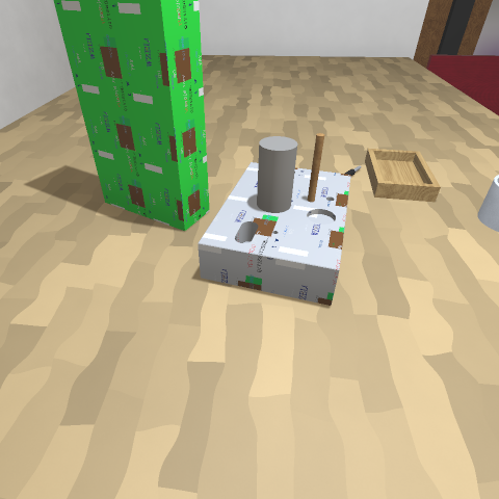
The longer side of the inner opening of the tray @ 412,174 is 0.082 meters.
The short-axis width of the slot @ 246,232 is 0.013 meters.
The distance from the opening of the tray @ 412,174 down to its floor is 0.011 meters.
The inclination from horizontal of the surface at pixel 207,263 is 90 deg.
